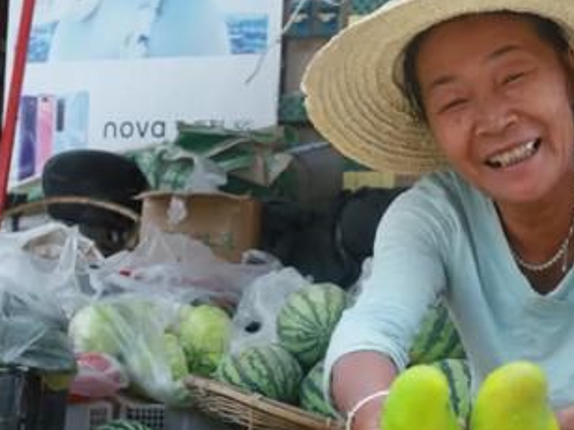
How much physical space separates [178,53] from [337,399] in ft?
17.0

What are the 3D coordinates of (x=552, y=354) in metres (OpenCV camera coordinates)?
(0.46, 0.24, 1.96)

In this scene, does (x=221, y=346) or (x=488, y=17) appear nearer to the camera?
(x=488, y=17)

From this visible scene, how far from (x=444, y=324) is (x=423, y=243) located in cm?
172

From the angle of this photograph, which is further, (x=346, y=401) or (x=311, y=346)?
(x=311, y=346)

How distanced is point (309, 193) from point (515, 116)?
4405mm

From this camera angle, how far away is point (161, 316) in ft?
13.6

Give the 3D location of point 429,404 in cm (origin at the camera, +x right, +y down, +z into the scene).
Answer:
(18, 24, 144)

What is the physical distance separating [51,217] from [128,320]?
2019mm

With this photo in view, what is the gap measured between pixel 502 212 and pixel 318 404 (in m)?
1.75

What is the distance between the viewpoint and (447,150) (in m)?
1.91

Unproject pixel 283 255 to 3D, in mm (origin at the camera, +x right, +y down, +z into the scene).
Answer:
(-18, 199, 5685)

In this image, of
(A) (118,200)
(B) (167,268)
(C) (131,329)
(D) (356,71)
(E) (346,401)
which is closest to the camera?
(E) (346,401)

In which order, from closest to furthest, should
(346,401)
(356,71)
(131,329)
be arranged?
(346,401) < (356,71) < (131,329)

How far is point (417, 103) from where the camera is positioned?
211 centimetres

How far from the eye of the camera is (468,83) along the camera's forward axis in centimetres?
186

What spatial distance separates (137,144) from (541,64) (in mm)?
5162

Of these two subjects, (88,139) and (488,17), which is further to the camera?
(88,139)

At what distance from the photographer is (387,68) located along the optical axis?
209 cm

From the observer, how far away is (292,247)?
225 inches

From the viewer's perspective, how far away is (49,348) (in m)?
3.10

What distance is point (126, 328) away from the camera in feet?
12.9

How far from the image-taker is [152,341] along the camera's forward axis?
3.94 metres
